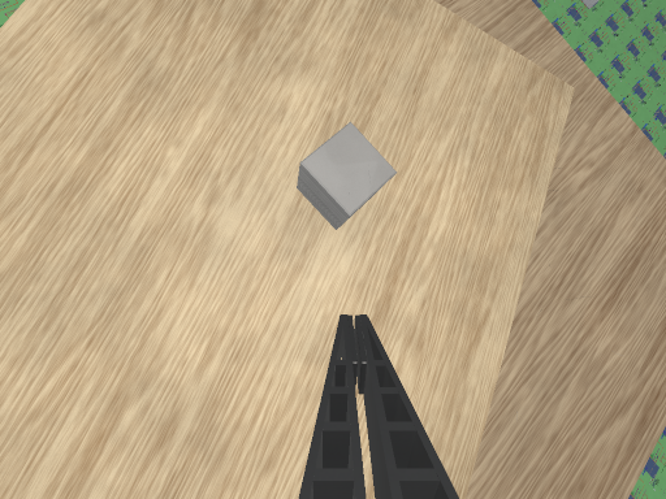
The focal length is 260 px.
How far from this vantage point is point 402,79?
0.23 metres

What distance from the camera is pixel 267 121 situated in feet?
0.67

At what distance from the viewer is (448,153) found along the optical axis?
233 millimetres

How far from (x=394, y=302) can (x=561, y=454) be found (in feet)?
0.64

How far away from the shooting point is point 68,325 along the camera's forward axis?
0.16 meters

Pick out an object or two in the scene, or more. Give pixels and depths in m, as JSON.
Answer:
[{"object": "cube", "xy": [342, 174], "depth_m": 0.162}]

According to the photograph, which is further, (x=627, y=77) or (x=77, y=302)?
(x=627, y=77)

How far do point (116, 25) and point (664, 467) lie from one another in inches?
91.09

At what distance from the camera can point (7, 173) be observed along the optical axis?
167 mm

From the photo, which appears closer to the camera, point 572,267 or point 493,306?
point 493,306

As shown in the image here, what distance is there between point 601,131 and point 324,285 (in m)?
0.34

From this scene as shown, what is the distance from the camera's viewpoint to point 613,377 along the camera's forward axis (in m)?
0.24

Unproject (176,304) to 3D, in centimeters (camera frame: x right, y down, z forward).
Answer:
(-10.8, 3.8, 17.5)

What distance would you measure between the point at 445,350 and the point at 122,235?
0.834 feet

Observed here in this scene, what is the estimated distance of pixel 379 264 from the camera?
207mm

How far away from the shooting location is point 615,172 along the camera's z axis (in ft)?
0.89

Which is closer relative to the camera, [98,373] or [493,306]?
[98,373]

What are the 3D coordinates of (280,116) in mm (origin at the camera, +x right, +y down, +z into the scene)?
(-43, -108, 208)
